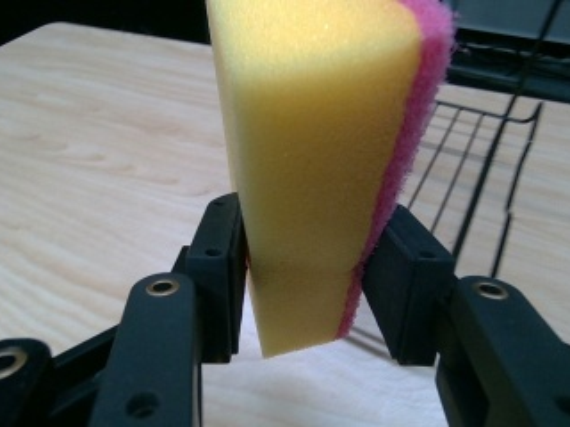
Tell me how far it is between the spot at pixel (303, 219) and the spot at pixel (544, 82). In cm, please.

About 193.4 centimetres apart.

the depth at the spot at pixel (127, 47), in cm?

Its depth is about 51.8 centimetres.

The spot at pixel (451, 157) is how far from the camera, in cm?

Depth: 32.7 centimetres.

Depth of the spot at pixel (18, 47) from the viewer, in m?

Maybe 0.541 metres.

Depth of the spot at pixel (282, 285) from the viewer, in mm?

The camera is 86 millimetres from the spot at pixel (282, 285).

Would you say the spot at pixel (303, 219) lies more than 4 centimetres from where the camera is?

yes

